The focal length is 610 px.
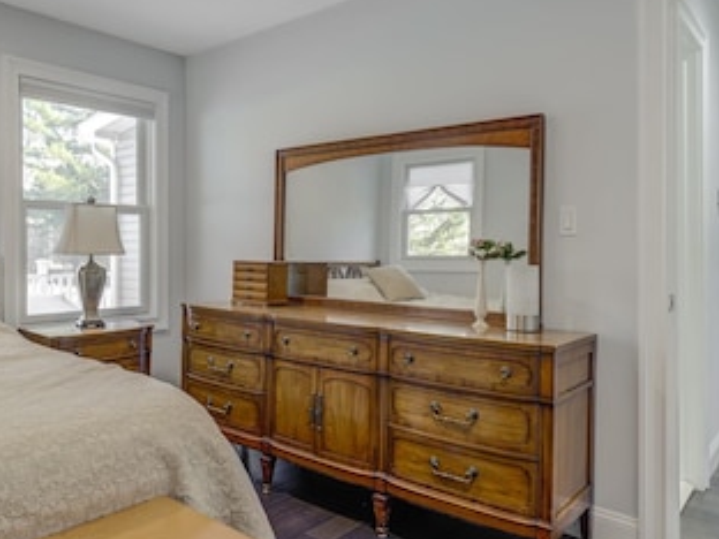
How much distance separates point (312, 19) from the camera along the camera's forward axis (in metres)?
3.52

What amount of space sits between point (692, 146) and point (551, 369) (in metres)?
1.59

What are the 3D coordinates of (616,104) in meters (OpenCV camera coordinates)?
(0.97, -0.64, 2.54)

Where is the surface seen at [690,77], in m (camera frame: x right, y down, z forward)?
(1.50, -0.89, 3.08)

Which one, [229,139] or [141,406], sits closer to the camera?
[141,406]

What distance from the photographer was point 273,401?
292cm

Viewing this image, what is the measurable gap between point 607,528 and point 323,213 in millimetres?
1998

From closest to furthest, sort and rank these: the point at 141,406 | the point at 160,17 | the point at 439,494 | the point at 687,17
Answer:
the point at 141,406 → the point at 439,494 → the point at 687,17 → the point at 160,17

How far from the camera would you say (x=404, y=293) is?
3097 millimetres

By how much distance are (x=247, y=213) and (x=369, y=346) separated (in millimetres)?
1637

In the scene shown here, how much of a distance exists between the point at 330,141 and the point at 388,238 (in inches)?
26.8

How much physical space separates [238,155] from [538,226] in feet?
6.61

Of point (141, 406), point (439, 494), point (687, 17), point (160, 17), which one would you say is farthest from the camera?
point (160, 17)

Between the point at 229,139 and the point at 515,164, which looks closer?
the point at 515,164

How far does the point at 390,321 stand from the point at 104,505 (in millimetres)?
1742

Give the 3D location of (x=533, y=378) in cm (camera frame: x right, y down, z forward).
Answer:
(58, 38, 221)

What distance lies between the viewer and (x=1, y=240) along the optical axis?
10.4 feet

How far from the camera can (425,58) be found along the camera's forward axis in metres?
3.07

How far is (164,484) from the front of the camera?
59.2 inches

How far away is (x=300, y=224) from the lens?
3.57m

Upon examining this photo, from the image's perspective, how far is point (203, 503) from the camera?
156 cm

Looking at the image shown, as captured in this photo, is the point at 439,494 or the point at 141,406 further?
the point at 439,494

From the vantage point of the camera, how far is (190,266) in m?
4.19
